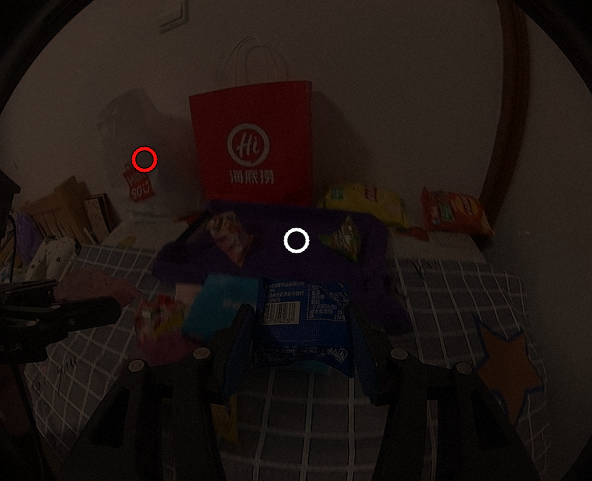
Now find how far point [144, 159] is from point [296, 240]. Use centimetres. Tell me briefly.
Straight-line distance, point [296, 240] to point [144, 159]: 35.8 cm.
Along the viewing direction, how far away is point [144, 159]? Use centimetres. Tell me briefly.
The estimated depth of point [144, 159] from the camera is 35.8 cm.
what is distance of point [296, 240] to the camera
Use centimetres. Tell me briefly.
From the viewpoint of this photo, point [296, 240] is 39.8 cm away.
